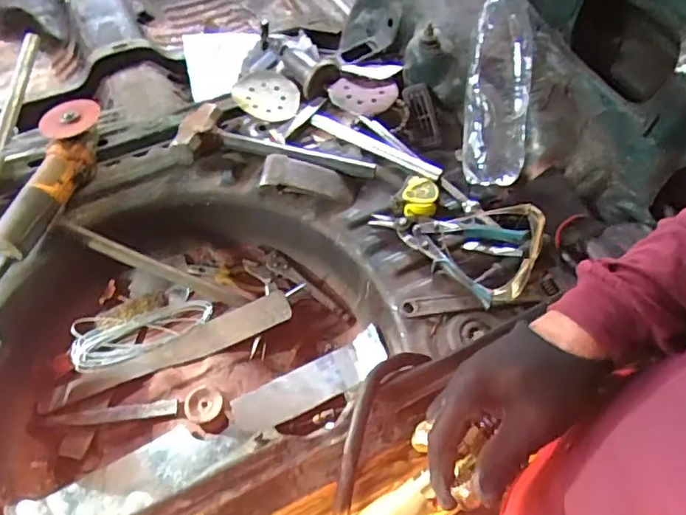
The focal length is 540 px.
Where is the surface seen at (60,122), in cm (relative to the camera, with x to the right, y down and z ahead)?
(-48.5, -23.2, 92.5)

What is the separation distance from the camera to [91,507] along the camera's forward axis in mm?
769

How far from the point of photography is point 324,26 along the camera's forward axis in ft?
5.48

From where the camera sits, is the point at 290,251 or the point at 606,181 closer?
the point at 606,181

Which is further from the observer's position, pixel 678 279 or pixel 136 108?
pixel 136 108

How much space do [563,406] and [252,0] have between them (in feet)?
6.91

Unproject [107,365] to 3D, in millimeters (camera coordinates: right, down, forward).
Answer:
(-387, 177, 885)

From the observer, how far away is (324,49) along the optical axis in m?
1.51

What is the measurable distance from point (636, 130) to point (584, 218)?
0.485ft

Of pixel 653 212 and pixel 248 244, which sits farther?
pixel 248 244

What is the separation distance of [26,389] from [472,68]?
2.820 ft

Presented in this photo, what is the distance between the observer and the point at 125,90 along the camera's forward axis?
1418mm

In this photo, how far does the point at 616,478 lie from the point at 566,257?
561 millimetres

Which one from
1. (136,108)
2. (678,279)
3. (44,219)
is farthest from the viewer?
(136,108)

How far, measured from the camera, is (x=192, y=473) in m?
0.79

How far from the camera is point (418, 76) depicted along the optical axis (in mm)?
978

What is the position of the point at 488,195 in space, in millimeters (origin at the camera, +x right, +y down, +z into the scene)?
(245, -105, 907)

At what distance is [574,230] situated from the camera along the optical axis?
832 millimetres

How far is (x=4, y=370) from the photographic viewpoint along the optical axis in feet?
2.69

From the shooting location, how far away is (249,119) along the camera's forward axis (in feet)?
3.28

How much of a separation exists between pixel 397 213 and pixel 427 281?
0.410 ft

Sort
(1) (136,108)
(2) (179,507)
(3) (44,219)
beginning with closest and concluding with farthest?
(2) (179,507) → (3) (44,219) → (1) (136,108)

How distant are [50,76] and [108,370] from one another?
134.7 centimetres
